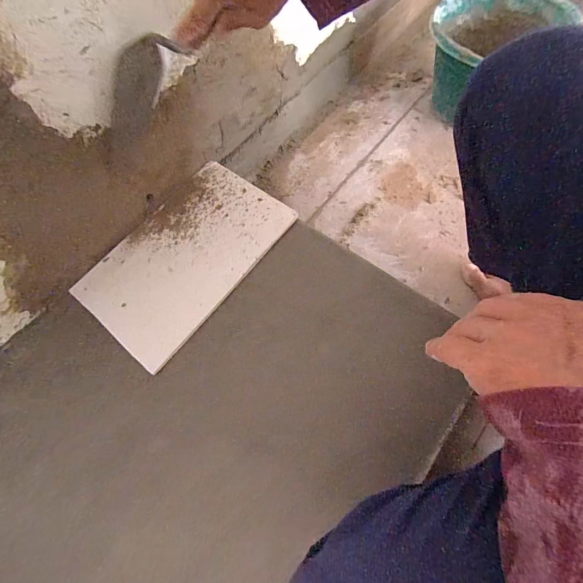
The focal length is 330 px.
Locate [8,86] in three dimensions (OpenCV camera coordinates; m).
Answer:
(-0.278, -0.201, 0.315)

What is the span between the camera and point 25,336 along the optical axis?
0.49 m

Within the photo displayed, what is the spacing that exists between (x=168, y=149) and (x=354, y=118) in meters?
0.49

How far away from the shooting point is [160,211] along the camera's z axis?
0.55 metres

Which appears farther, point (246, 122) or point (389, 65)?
point (389, 65)

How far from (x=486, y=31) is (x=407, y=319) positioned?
0.67 meters

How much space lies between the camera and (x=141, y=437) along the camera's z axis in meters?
0.43

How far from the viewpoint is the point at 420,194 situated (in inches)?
27.15

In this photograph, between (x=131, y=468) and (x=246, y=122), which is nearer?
(x=131, y=468)

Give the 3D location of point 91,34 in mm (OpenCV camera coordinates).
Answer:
(-215, -277, 345)

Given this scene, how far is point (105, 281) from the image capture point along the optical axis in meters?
0.50

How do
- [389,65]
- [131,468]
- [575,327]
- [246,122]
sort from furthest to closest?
1. [389,65]
2. [246,122]
3. [131,468]
4. [575,327]

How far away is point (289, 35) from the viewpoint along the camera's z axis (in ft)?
1.90

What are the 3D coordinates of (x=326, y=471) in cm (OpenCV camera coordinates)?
(4.3, 22.4, 41.2)

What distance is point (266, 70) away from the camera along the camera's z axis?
585 mm

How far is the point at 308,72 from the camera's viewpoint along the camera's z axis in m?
0.68

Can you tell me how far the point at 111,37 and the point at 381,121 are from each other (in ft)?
1.99

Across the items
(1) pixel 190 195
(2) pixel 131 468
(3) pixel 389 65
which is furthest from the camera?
(3) pixel 389 65

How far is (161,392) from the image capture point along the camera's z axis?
456 millimetres

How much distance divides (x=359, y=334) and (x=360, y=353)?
0.03 meters

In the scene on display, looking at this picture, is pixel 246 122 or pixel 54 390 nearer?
pixel 54 390

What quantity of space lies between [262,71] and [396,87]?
426 mm

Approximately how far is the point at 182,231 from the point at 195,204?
0.06m
